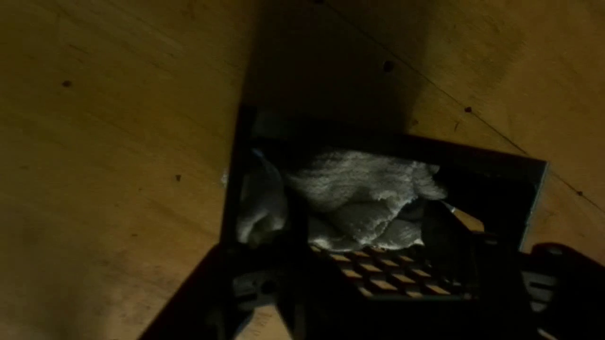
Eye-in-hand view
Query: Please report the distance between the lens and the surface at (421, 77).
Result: approximately 269 mm
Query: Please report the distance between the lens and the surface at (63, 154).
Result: approximately 237 mm
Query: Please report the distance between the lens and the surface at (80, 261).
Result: approximately 256 mm
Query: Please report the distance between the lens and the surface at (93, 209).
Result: approximately 249 mm
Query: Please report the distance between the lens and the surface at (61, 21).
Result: approximately 220 mm
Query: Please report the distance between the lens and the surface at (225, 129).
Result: approximately 252 mm
